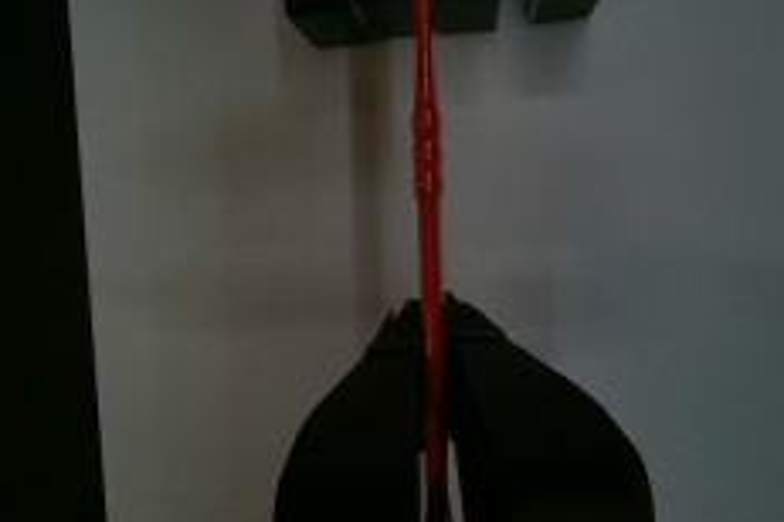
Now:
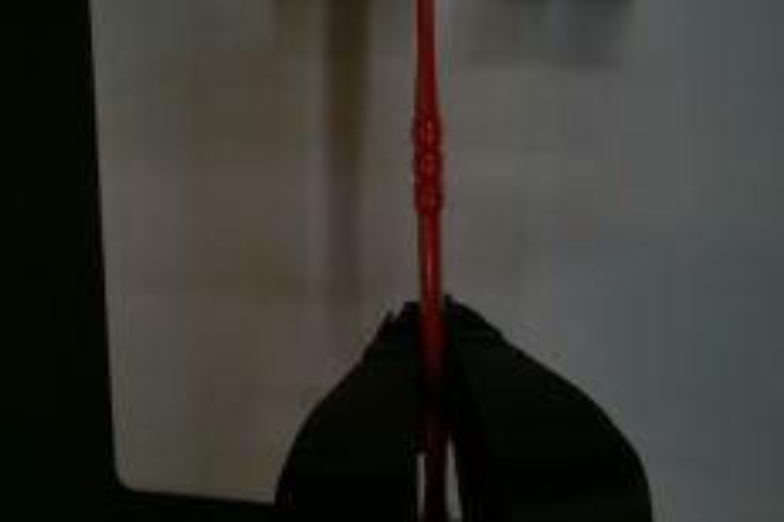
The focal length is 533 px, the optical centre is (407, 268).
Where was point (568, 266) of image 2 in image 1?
[546, 296]
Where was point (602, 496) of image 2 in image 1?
on the gripper
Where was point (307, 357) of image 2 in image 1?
[291, 417]
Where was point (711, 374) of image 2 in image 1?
[707, 394]
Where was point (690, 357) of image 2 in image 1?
[683, 379]
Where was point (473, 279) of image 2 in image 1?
hidden
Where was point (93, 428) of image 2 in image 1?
[87, 510]
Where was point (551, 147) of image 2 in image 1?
[518, 179]
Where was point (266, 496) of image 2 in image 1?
out of view
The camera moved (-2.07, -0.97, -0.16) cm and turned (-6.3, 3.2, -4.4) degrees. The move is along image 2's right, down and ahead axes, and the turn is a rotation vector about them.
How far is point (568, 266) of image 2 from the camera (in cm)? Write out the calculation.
In image 1: (546, 296)
Lens distortion: small
Corrected for the turn = (546, 296) rotated by (6.3, -3.2, 4.4) degrees = (514, 247)
Shift in x = 514 − 568 = -54 px
Pixels from centre = 514 − 407 = 107 px
Depth = (focal length × move right − pixels from centre × move ahead) / shift = (533 × (-2.07) − 107 × (-0.16)) / (-54) = (-1103.31 − (-17.12)) / (-54) = -1086.19 / (-54) = 20.1 cm
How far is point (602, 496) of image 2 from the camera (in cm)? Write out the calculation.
In image 1: it moves with the camera, so can't triangulate
Depth ≈ 7.2 cm
